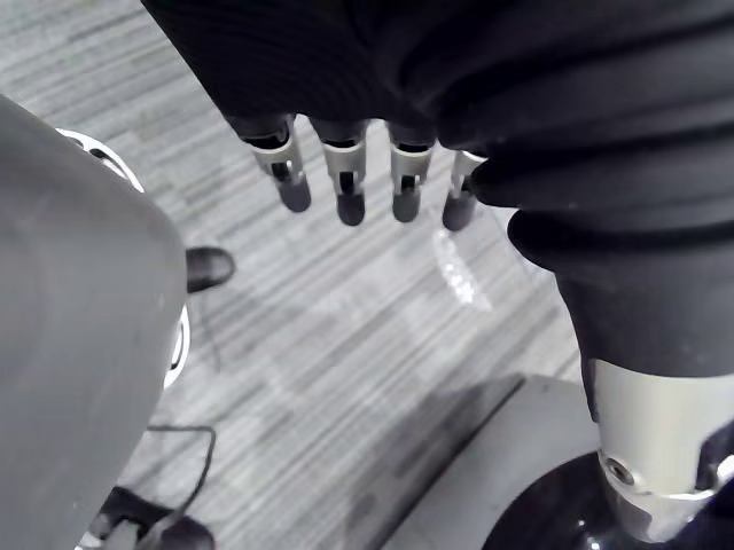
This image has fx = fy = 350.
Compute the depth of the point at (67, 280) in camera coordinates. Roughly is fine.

5 inches.

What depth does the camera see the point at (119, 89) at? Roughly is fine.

21 inches.

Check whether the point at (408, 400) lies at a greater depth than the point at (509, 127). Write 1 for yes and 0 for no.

1

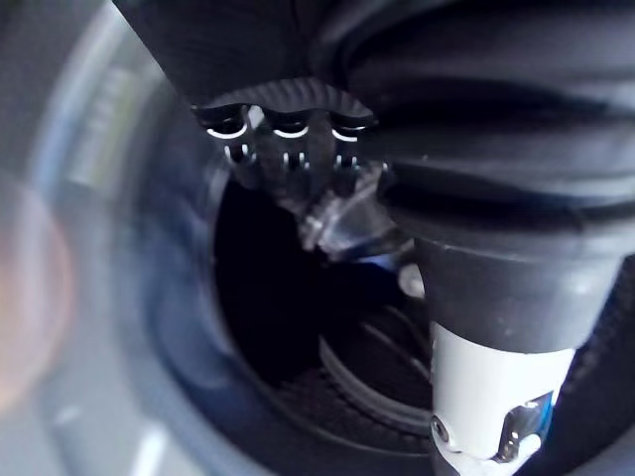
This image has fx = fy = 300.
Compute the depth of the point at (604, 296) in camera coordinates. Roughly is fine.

2 inches.

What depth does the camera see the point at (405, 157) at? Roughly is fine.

2 inches.

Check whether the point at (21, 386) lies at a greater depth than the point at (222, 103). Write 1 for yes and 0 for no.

1

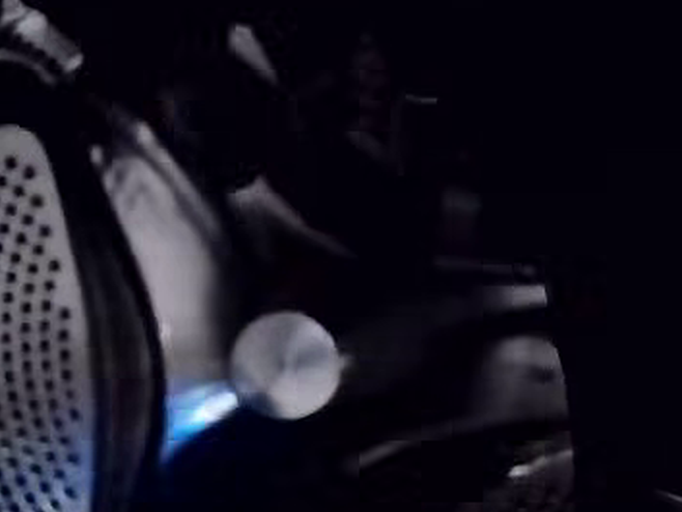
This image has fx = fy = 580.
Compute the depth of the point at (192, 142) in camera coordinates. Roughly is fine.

5 inches.

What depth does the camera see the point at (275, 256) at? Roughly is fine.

6 inches.

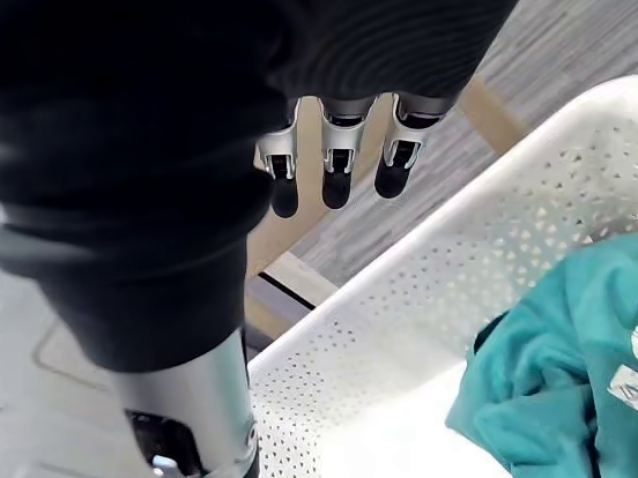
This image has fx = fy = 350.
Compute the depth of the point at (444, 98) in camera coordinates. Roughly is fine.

3 inches.

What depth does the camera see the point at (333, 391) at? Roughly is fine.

14 inches.

